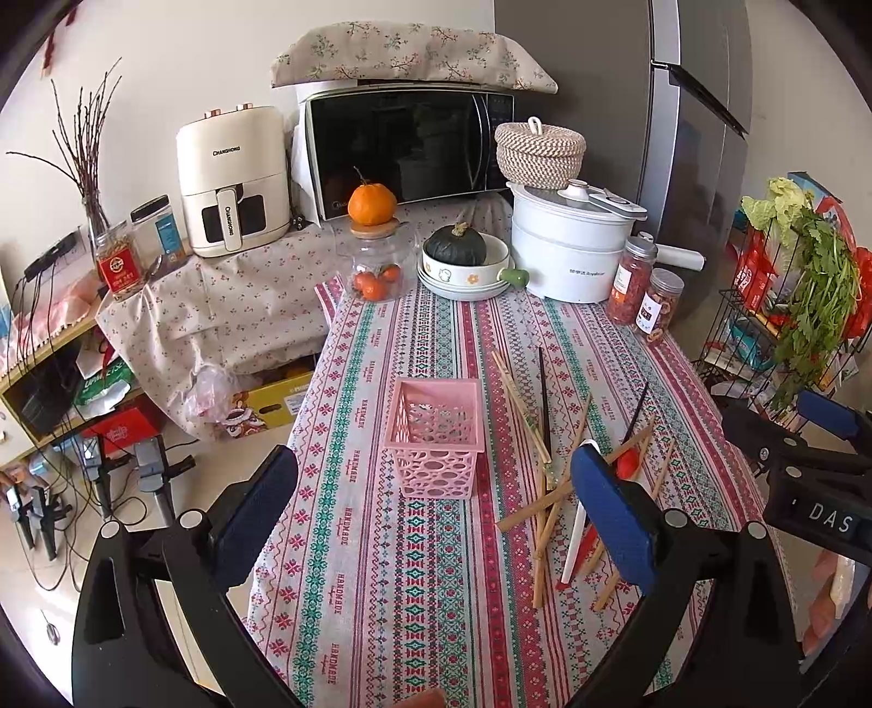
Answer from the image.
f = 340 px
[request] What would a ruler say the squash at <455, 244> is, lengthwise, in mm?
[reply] 105 millimeters.
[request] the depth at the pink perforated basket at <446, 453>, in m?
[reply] 0.258 meters.
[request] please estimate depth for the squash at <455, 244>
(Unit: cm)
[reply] 52.5 centimeters.
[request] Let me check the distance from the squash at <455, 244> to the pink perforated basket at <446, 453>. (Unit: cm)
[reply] 37.2 centimeters.
